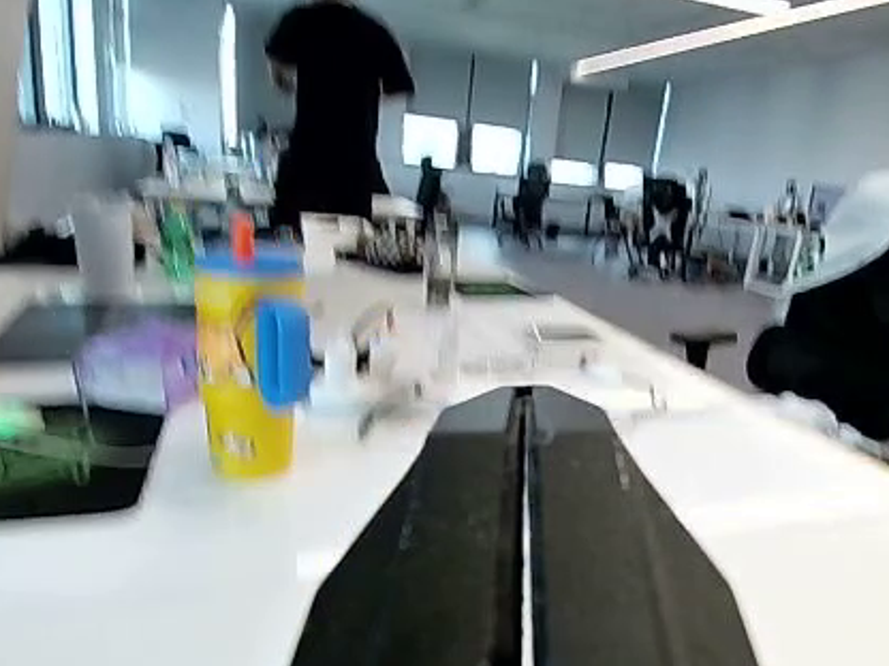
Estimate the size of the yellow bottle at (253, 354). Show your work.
Real size ≈ 20.1 cm
Edges: (248, 246), (260, 474)
Size in the image = √((260 - 248)² + (474 - 246)²) = 228 px
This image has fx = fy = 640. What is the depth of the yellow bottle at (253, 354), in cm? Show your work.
Depth = focal length × real size / size in the image = 640 × 20.1 / 228 = 56.4 cm
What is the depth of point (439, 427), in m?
0.081
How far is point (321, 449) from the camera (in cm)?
65.7
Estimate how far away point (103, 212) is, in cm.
110.0
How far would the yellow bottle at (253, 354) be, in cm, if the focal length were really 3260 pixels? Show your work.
Depth = focal length × real size / size in the image = 3260 × 20.1 / 228 = 287.4 cm
